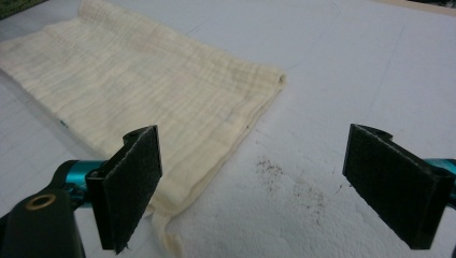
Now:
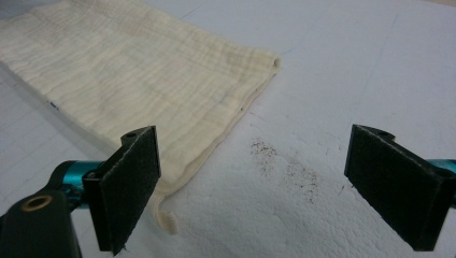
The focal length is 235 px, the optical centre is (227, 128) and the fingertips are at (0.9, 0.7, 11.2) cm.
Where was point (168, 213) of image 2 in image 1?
[174, 236]
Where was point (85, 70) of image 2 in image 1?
[94, 87]
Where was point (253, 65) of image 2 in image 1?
[258, 82]
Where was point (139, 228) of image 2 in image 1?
[145, 250]
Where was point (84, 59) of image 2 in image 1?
[93, 76]
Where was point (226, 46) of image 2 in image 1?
[231, 62]
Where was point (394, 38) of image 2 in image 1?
[400, 50]
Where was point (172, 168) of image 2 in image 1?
[178, 189]
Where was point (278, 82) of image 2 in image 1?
[283, 98]
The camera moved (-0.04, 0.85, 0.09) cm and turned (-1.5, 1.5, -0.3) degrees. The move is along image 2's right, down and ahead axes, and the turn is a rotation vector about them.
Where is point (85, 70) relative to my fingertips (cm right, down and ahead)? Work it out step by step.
Same point in image 1: (94, 87)
Lens distortion: small
Corrected for the turn = (94, 87) rotated by (1.5, -1.5, 0.3) degrees = (85, 79)
Shift in y = 79 - 70 = 9 px, too small to triangulate
Depth by eye ≈ 21.4 cm
Right of the camera ≈ -13.1 cm
Down from the camera ≈ -5.4 cm
Offset = (right, down, depth) - fingertips = (-13.1, -5.4, 21.4) - (0.9, 0.7, 11.2) = (-14.0, -6.1, 10.2) cm
Would the fingertips close on that exact spot? no
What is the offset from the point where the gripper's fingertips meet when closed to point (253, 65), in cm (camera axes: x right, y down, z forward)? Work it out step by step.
Same point in image 1: (258, 82)
Lens distortion: small
Corrected for the turn = (258, 82) rotated by (1.5, -1.5, 0.3) degrees = (252, 76)
Shift in y = 76 - 65 = 11 px
Pixels from centre = 76 - 128 = -52 px
Depth = (focal length × move down - pixels from centre × move ahead) / shift = (235 × 0.85 - (-52) × 0.09) / 11 = (199.75 - (-4.68)) / 11 = 204.43 / 11 = 18.6 cm
Right of the camera = (x - centre x) × depth / focal length = (253 - 227) × 18.6 / 235 = 2.1 cm
Down from the camera = (y - centre y) × depth / focal length = (65 - 128) × 18.6 / 235 = -5.0 cm
Offset = (right, down, depth) - fingertips = (2.1, -5.0, 18.6) - (0.9, 0.7, 11.2) = (1.2, -5.7, 7.4) cm
Would the fingertips close on that exact spot? no
